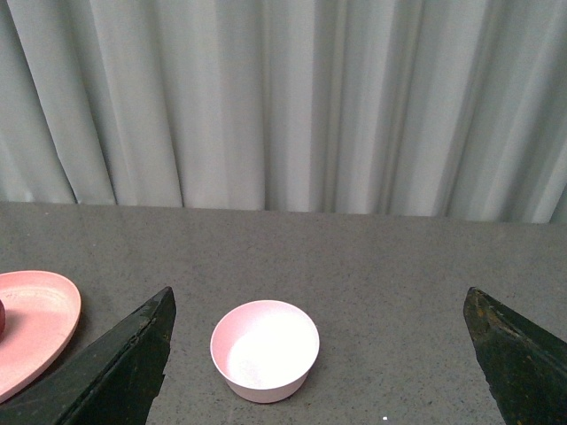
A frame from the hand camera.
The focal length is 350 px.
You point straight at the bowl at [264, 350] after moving 33 mm to the left and 290 mm down.
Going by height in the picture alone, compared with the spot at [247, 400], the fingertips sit higher.
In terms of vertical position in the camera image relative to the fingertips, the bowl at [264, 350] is further down.
